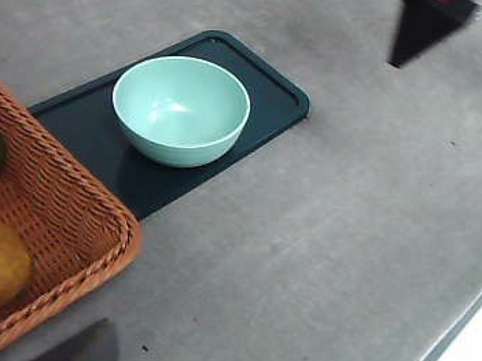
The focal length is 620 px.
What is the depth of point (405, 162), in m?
0.660
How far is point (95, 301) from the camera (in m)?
0.488
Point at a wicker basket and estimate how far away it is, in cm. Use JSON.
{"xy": [81, 234], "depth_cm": 49.1}
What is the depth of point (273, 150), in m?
0.633
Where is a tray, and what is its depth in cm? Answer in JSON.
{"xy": [81, 117], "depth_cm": 60.7}
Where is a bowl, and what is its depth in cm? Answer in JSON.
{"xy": [181, 107], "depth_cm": 62.6}
